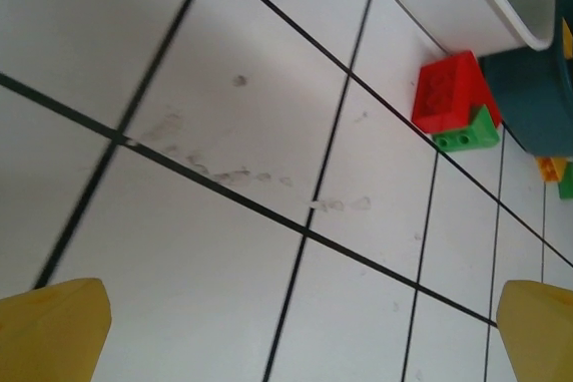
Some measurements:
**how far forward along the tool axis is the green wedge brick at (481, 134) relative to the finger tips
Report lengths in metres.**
0.18 metres in the pointing direction.

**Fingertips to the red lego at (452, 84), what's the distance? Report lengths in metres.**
It's 0.21 metres.

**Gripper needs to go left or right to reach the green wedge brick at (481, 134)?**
right

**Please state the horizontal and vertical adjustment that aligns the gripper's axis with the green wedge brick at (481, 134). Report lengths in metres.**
Move 0.12 metres to the right and 0.04 metres down.

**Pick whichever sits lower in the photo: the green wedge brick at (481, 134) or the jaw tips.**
In the photo, the jaw tips appear lower than the green wedge brick at (481, 134).

